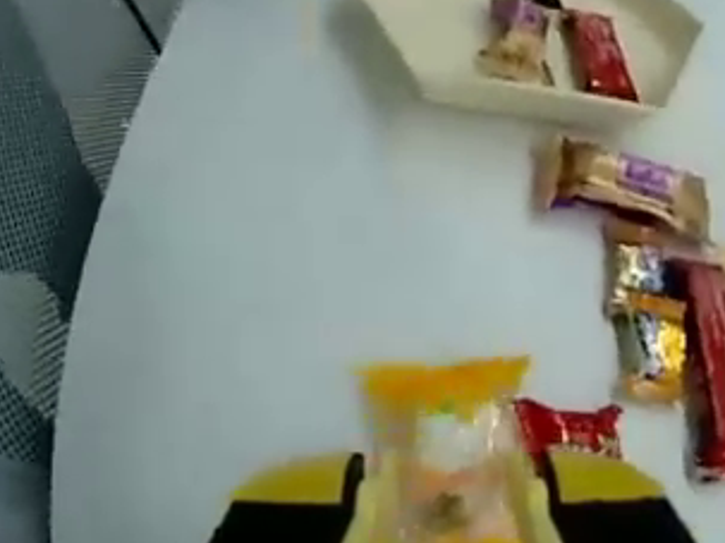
The Euclidean distance from the spot at pixel <498, 422> to the orange-ended snack pack at <446, 467> measures 0.8 inches.
Along the camera's viewing axis, the orange-ended snack pack at <446, 467> is 5.5 inches out.
Along the camera's viewing axis, the spot at pixel <537, 319> is 7.1 inches out.
Taking depth into account, the spot at pixel <431, 190> and the spot at pixel <259, 443> are 4.9 inches apart.
In camera coordinates, the spot at pixel <582, 438> has a depth of 5.7 inches.
Along the camera's viewing axis, the spot at pixel <259, 443> is 6.4 inches out.
Of the spot at pixel <319, 448> and the spot at pixel <431, 190>, the one with the larger depth is the spot at pixel <431, 190>.
The actual distance between the spot at pixel <319, 448> and the spot at pixel <582, 438> is close to 3.4 inches.
